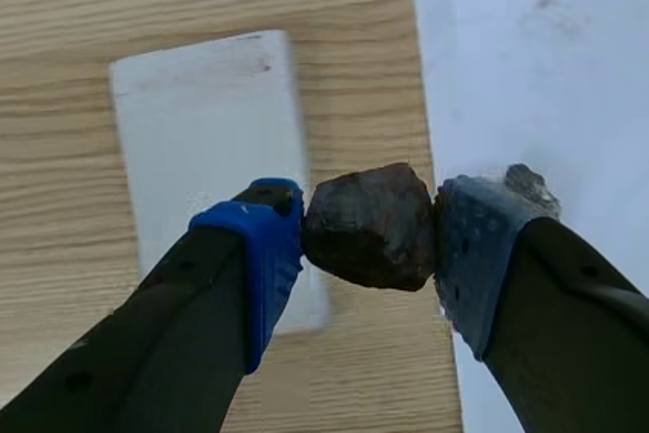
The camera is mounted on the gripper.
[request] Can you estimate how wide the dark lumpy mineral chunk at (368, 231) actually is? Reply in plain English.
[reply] About 0.027 meters.
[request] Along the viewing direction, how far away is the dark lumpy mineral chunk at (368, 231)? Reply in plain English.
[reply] The dark lumpy mineral chunk at (368, 231) sits about 0.119 meters away.
